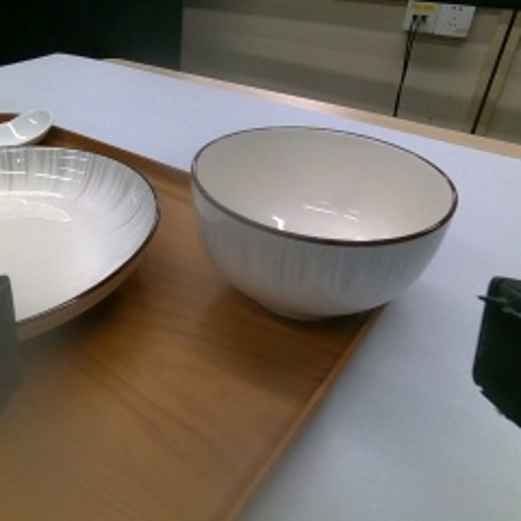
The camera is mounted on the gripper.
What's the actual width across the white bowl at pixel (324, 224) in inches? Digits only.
3.9
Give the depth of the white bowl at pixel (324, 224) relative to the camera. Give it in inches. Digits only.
10.5
